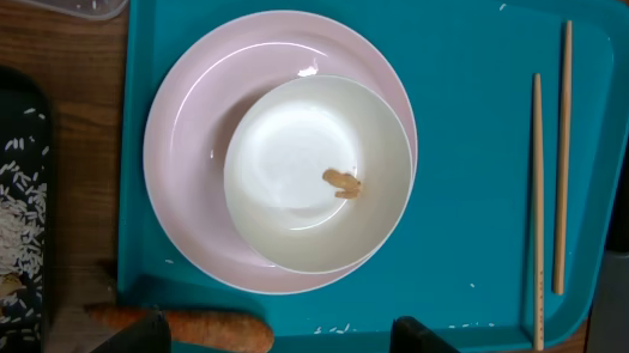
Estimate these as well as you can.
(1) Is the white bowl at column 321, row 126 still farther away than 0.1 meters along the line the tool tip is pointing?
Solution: yes
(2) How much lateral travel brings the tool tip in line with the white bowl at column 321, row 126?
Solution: I need to move sideways to line up with the white bowl at column 321, row 126, and the move is 0.028 meters to the right.
